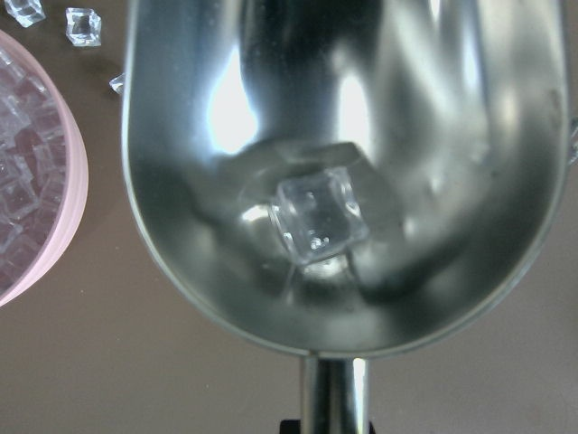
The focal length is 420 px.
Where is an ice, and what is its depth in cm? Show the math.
Pixel: (316, 212)
Edge pixels: (303, 176), (331, 255)
Size in pixels = √((331 - 303)² + (255 - 176)²) = 84 px
Real size ≈ 2.7 cm
Distance = focal length · real size / size in pixels = 420 · 2.7 / 84 = 13.5 cm
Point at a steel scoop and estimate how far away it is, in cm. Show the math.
Pixel: (346, 166)
Edge pixels: (135, 217), (552, 217)
Size in pixels = 552 - 135 = 417 px
Real size ≈ 12.7 cm
Distance = focal length · real size / size in pixels = 420 · 12.7 / 417 = 12.8 cm
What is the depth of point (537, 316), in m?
0.351
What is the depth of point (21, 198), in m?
0.282
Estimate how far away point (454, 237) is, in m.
0.134
